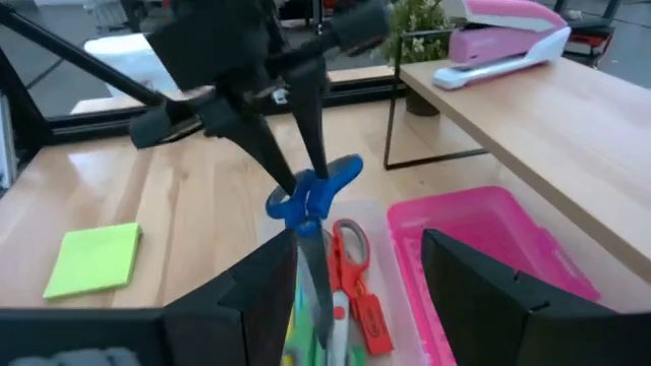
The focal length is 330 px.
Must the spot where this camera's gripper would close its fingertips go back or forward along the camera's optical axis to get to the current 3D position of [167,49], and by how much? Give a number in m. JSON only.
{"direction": "forward", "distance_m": 0.047}

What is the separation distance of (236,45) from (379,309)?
0.236m

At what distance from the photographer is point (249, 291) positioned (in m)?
0.064

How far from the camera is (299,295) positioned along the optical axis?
0.305 m

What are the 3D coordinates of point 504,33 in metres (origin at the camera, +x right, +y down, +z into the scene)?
(0.171, -0.145, 0.314)

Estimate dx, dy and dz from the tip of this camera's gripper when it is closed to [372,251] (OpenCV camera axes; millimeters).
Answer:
(38, 53, 235)

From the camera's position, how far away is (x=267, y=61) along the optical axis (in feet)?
0.677

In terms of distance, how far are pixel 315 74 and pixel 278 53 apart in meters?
0.028

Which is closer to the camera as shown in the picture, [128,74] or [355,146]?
[355,146]

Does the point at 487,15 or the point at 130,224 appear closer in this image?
the point at 487,15

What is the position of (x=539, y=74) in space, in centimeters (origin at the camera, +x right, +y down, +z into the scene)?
(22.7, -11.6, 34.7)

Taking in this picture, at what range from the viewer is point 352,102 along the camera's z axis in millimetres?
639

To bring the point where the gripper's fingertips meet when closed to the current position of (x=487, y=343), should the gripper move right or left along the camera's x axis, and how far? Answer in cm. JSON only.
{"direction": "right", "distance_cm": 2.4}

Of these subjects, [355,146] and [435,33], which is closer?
[435,33]

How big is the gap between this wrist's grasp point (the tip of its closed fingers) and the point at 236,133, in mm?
144

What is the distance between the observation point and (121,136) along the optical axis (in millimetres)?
562

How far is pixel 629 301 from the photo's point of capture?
0.303 metres

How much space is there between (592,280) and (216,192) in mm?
436

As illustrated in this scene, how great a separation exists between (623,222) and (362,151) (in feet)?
1.165

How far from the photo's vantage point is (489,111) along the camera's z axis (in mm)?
286

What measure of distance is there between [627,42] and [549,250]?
427.4 cm

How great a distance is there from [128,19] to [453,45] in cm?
250.0

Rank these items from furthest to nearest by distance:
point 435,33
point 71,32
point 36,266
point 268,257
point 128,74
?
1. point 71,32
2. point 128,74
3. point 435,33
4. point 36,266
5. point 268,257

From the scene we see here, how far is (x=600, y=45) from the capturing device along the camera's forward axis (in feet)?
8.846

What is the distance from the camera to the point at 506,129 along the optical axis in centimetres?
26.1

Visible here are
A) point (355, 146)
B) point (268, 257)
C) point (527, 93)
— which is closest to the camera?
point (268, 257)

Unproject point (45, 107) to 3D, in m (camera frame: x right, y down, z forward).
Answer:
(-1.988, -0.540, 2.298)
